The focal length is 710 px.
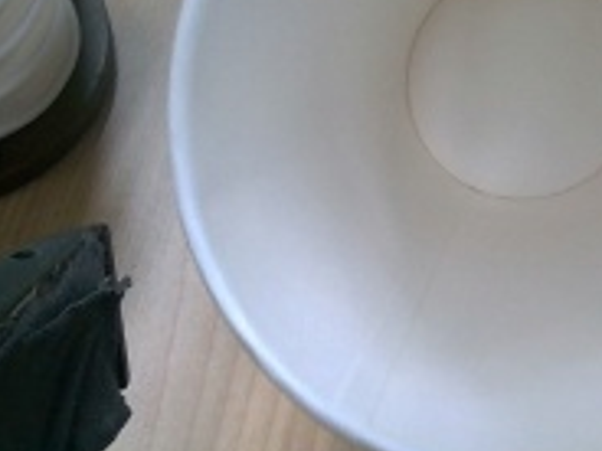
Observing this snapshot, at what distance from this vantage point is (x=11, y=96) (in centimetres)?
20.8

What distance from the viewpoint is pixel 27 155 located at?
219 mm

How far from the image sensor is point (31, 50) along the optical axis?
20.4 centimetres

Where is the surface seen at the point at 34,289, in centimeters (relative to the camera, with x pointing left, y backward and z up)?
(2.6, -7.5, -0.6)

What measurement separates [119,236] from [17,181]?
0.108ft

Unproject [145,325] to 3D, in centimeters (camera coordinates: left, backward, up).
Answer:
(4.4, -21.3, -2.9)

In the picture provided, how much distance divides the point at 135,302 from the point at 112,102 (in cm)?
6.7

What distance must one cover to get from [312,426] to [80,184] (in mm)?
102

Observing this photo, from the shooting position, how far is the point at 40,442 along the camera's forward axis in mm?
73

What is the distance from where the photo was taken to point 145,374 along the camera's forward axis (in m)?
0.207

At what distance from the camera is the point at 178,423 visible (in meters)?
0.203

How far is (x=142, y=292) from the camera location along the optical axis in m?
0.216

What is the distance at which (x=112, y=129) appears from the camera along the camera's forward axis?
23.5cm

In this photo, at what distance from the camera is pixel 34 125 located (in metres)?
0.221

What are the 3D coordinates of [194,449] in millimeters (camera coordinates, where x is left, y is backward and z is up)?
(29, -200, -62)
